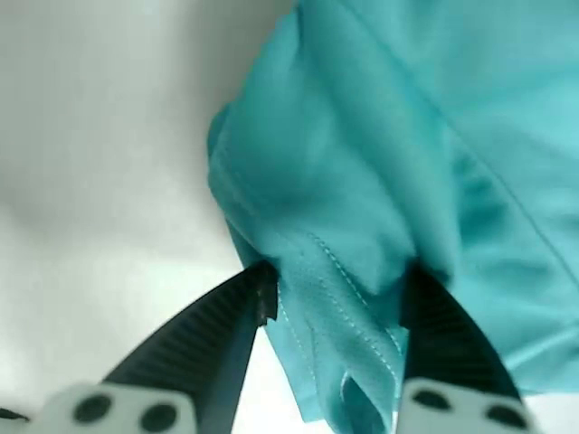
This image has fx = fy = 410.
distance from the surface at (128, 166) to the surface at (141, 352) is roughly 4.6 cm
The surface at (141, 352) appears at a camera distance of 8.9 cm.
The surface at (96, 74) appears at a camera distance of 9.5 cm.
